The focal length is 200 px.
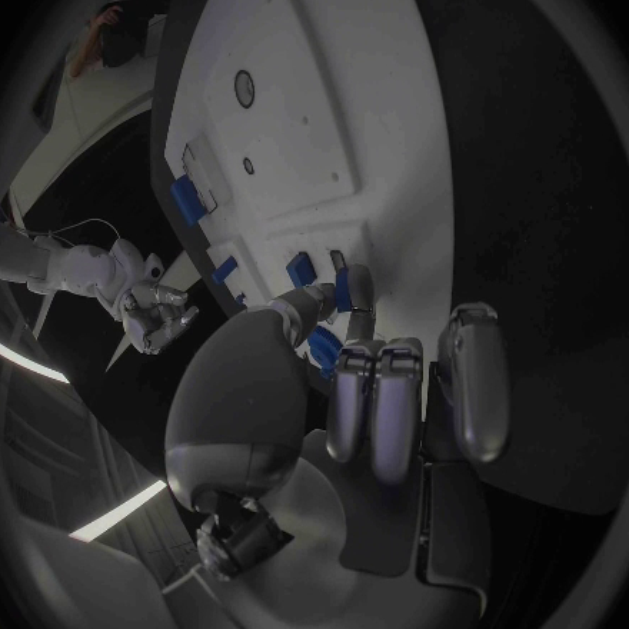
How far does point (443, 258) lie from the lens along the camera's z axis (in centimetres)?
9.7

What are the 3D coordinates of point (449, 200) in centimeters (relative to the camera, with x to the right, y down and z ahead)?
(6.7, -4.7, 7.8)

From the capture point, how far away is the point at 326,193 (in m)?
0.114

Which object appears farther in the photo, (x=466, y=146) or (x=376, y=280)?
(x=376, y=280)

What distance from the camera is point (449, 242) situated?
90 mm

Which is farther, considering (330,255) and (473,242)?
(330,255)

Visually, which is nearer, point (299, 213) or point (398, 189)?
point (398, 189)

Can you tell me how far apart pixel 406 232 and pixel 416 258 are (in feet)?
0.049

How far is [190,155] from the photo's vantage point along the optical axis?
16.4 cm

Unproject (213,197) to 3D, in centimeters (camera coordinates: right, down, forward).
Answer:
(-11.1, -10.3, 18.6)

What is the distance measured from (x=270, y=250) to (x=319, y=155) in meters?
0.111

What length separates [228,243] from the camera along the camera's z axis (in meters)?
0.255

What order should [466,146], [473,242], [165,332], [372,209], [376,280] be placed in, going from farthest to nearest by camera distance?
1. [165,332]
2. [376,280]
3. [372,209]
4. [473,242]
5. [466,146]

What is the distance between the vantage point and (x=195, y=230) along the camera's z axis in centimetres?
40.9

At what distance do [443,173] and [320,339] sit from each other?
19.5 centimetres

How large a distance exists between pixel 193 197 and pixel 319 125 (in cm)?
24.4

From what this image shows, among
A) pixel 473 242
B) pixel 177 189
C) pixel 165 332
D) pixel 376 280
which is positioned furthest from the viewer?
pixel 165 332

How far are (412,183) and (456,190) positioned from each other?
2.4cm

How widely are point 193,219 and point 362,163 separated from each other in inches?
10.38

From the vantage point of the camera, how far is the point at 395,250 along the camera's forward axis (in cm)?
11.7

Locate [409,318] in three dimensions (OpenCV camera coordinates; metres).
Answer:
(0.074, 0.002, 0.141)

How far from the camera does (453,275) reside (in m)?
0.101

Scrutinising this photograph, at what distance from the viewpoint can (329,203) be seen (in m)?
0.128
